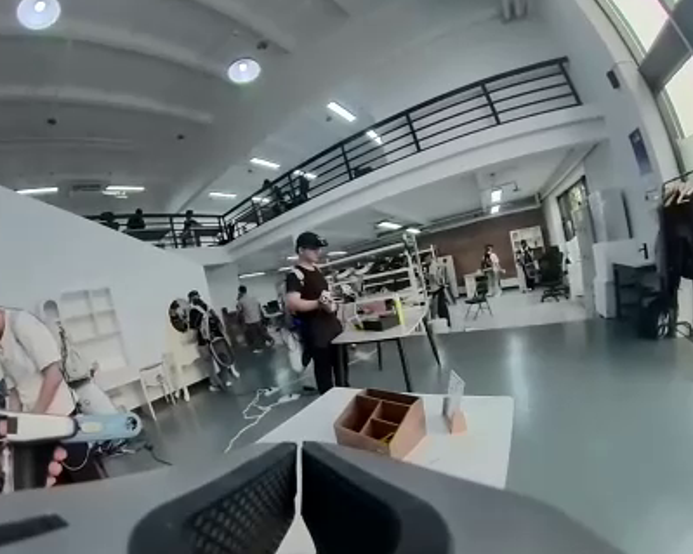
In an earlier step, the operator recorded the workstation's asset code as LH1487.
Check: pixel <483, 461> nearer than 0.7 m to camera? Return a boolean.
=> True
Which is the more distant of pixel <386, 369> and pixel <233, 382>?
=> pixel <233, 382>
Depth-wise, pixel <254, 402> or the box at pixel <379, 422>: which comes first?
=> box at pixel <379, 422>
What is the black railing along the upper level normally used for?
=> Preventing people from falling.
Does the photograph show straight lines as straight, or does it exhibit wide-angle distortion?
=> It exhibits wide-angle distortion.
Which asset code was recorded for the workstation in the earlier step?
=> LH1487
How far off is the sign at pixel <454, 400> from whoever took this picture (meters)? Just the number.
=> 0.65
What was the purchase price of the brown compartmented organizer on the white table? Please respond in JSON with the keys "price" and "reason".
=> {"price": null, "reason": "The price cannot be determined from the photo."}
